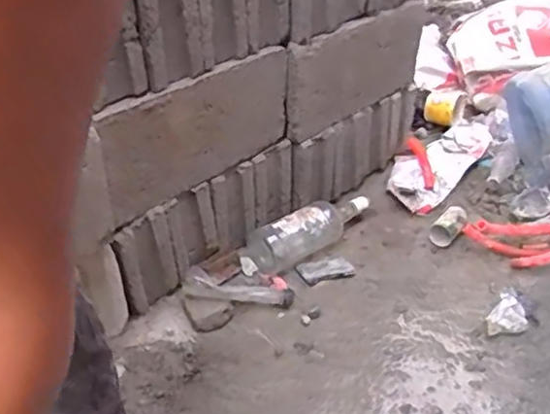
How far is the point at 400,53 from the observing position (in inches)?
52.76

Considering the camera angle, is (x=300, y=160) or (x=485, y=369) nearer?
(x=485, y=369)

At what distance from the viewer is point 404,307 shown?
1.156 meters

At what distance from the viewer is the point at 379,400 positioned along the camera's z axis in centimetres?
98.5

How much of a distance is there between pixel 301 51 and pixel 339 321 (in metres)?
0.483

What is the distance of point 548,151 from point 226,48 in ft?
2.310

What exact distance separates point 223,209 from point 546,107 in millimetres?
679

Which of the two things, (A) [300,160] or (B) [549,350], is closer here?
(B) [549,350]

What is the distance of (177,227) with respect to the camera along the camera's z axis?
1.116 meters

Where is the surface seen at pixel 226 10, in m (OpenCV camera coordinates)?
(-0.075, -0.304, 1.011)

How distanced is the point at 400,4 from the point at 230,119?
0.432 metres

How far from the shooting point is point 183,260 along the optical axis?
1143mm

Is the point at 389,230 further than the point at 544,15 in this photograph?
No

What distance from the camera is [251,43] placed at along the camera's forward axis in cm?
106.3

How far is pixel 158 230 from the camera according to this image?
1.084 metres

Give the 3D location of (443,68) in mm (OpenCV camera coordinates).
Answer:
(503, -411, 1896)

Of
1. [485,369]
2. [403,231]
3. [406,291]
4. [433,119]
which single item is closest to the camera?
[485,369]

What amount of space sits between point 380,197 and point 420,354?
17.96 inches

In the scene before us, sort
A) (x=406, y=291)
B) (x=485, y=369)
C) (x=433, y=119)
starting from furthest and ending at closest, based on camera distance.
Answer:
(x=433, y=119) > (x=406, y=291) > (x=485, y=369)

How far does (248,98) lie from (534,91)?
24.49 inches

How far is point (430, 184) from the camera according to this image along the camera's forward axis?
1446 millimetres

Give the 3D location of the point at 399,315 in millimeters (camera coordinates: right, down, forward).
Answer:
(225, 196, 1138)

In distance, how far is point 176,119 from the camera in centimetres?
102.0
